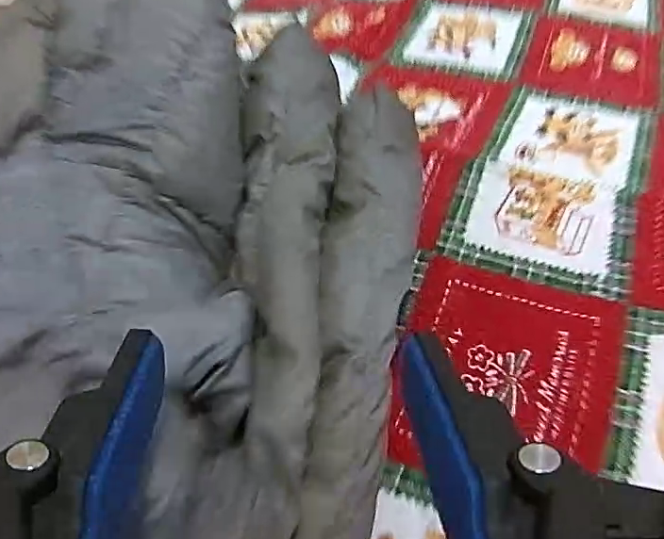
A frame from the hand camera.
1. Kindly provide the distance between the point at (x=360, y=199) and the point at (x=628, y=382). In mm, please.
134 mm
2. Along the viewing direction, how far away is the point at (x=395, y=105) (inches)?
10.6 in
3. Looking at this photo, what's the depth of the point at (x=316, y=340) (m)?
0.174 m
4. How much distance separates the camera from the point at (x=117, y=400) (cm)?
9.0 cm
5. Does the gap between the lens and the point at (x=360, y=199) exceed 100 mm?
Yep
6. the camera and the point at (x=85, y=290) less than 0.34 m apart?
Yep
